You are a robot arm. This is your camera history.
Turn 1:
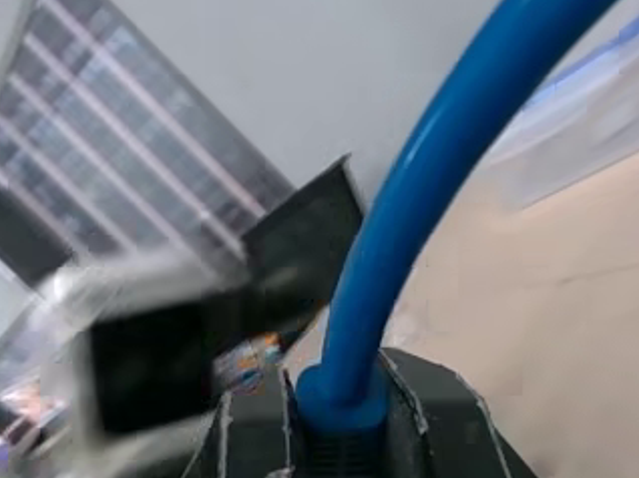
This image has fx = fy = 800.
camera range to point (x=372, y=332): 78 mm
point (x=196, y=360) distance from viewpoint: 214 mm
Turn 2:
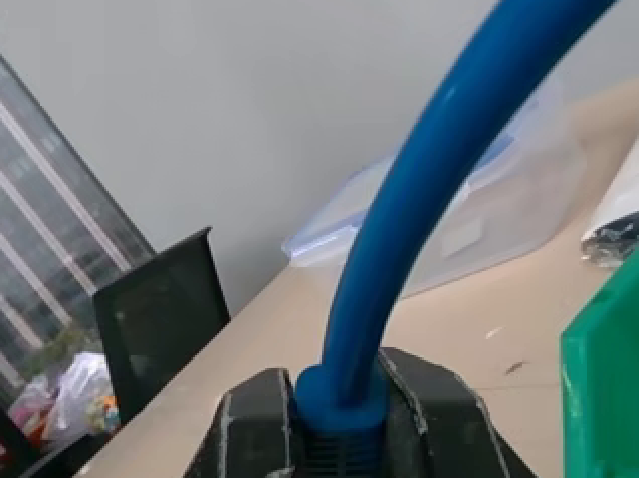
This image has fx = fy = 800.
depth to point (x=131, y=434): 684 mm
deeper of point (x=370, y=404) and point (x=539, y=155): Point (x=539, y=155)
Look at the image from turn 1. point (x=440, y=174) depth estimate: 66 mm
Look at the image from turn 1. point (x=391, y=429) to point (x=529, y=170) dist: 532 mm
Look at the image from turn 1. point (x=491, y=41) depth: 63 mm
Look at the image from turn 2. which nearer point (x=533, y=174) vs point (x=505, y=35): Point (x=505, y=35)
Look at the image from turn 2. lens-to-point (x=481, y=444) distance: 73 mm
